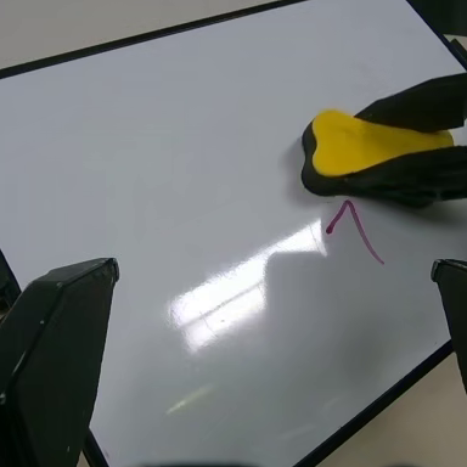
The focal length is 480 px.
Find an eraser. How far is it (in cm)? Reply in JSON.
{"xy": [366, 151], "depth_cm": 21.1}
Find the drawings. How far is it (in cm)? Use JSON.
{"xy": [358, 223], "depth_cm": 21.5}
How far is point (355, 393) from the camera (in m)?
0.18
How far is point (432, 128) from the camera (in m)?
0.21
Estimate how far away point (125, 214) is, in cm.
19.1
